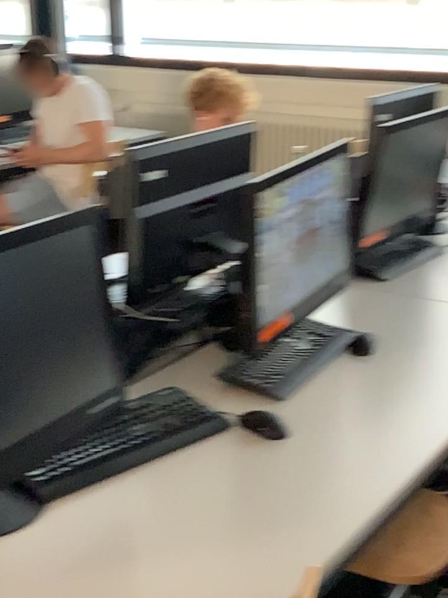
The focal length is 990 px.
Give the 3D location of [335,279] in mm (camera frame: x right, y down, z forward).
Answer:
(274, -48, 2429)

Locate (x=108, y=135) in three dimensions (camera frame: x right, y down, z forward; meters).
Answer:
(-0.58, -0.82, 5.05)

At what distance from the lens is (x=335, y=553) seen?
1.49m

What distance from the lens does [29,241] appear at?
157 cm

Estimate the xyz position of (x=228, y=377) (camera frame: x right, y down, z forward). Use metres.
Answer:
(0.01, 0.17, 2.18)

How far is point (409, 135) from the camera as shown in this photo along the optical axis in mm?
2852

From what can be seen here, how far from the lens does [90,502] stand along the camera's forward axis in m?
1.65

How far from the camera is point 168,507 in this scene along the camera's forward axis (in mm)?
1642

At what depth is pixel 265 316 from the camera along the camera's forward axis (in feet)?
6.98

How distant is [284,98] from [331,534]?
6.78ft

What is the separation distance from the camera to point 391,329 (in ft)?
8.18

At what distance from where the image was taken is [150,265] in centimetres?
259

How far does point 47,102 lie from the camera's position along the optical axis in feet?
16.1
